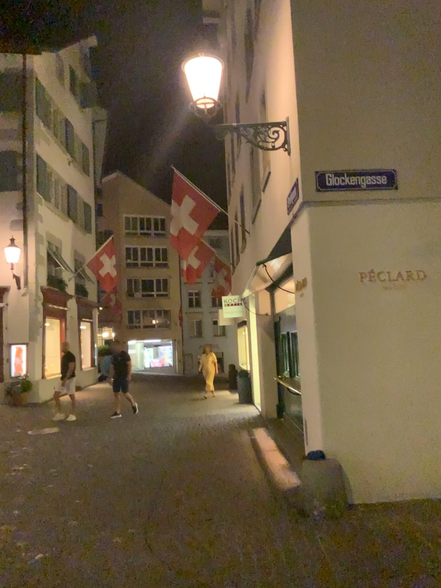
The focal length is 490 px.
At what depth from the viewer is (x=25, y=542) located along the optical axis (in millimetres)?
4023

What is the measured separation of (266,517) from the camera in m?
4.31

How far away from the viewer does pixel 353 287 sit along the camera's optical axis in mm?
4922

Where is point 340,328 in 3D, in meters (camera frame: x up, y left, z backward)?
(-0.41, -1.20, -4.89)

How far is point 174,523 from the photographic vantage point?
431cm

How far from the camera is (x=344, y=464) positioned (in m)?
4.92

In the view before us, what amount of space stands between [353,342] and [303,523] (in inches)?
68.1

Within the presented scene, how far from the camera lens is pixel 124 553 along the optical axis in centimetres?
389

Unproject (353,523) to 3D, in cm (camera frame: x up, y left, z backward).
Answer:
(-200, -113, -415)

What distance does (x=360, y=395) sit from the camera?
4.81 metres

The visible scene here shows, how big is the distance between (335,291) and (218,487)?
7.57ft

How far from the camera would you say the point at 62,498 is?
4828 mm

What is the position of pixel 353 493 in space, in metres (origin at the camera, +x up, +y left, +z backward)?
(-2.07, -1.35, -4.93)

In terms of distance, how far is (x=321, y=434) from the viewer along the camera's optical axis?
497cm
